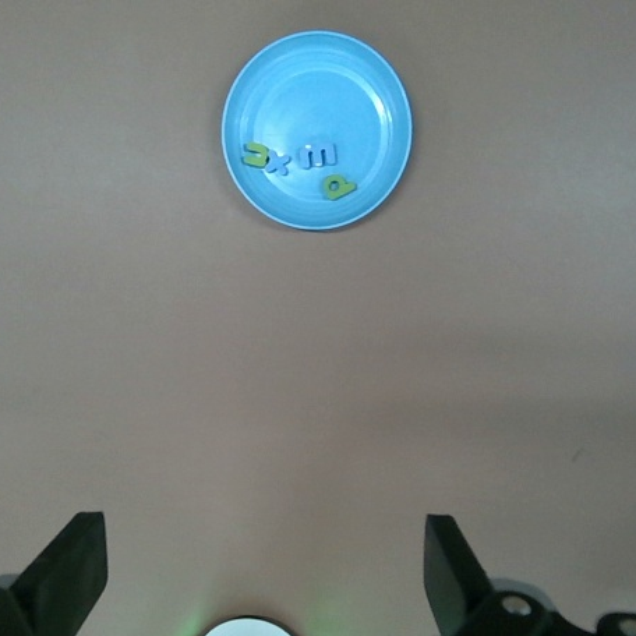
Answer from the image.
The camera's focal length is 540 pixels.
Find the true width of the blue plate at (317, 117).
0.198m.
